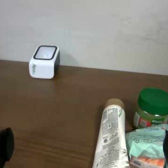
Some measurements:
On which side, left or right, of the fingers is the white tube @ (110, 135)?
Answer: right
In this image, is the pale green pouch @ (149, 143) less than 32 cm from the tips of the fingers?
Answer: Yes
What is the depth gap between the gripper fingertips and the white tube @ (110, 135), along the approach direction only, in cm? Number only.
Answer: 13.6
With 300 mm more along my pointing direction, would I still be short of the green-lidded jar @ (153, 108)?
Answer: No
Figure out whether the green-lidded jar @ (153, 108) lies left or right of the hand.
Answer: right
